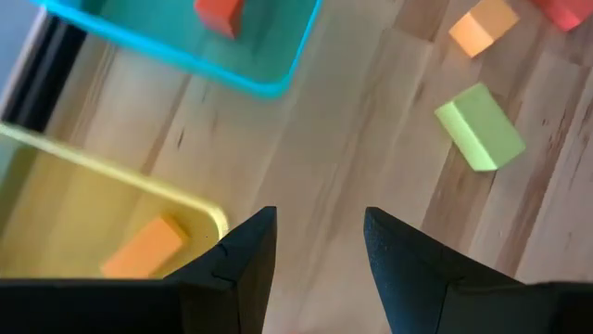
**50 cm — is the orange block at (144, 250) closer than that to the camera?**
Yes

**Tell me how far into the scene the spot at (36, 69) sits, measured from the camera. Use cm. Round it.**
23 cm

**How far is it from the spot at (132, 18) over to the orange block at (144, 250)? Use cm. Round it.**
19 cm

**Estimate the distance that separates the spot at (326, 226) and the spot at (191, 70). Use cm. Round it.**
17 cm

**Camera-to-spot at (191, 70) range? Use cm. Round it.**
25 cm

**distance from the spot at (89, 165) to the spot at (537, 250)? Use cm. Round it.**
38 cm

